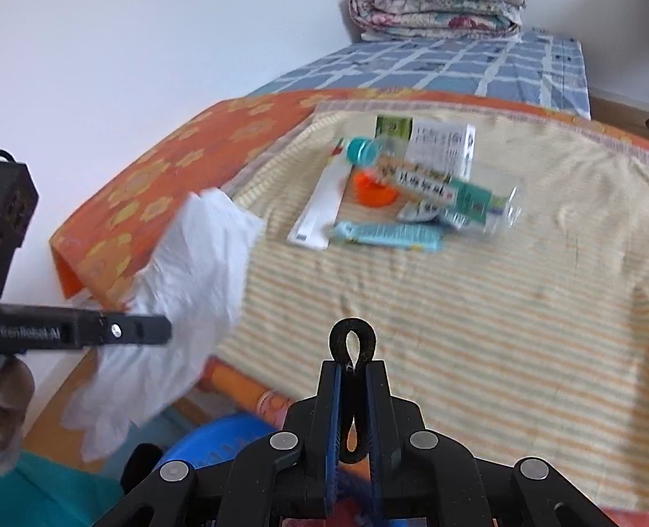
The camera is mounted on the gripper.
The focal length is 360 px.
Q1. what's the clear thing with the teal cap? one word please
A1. bottle

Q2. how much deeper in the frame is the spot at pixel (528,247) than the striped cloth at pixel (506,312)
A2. 3.8 cm

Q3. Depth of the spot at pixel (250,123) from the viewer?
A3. 72.5 cm

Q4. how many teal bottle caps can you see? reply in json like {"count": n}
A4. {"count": 1}

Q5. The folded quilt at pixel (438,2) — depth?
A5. 109.3 cm

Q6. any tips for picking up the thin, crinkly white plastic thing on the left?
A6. pinch it gently, it could tear

